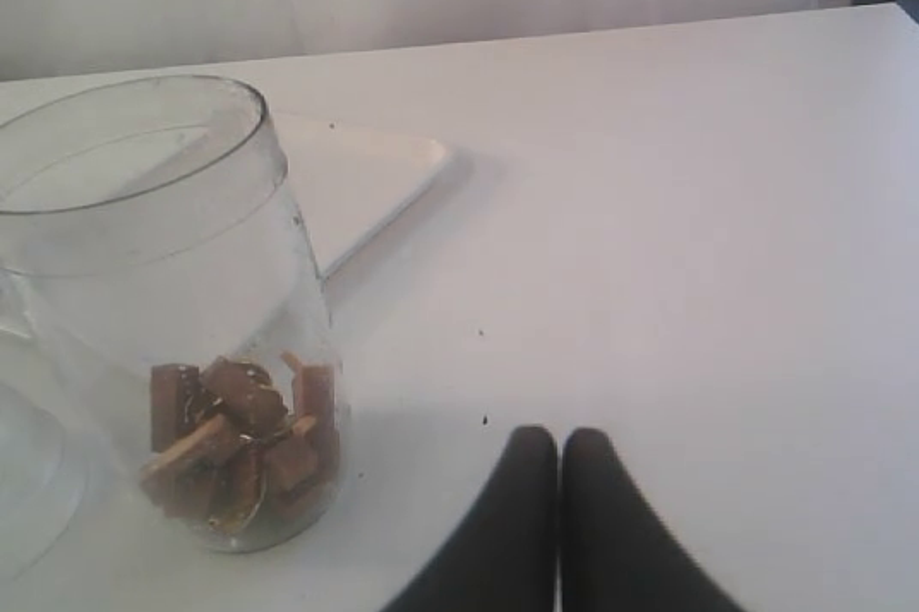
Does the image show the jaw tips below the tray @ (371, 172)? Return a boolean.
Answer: true
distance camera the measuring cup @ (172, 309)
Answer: 232 mm
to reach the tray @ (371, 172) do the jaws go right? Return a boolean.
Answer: false
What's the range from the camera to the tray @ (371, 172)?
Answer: 533 mm
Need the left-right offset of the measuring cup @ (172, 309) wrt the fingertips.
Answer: left: 102 mm
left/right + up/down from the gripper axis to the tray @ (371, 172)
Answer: left: 107 mm, down: 43 mm
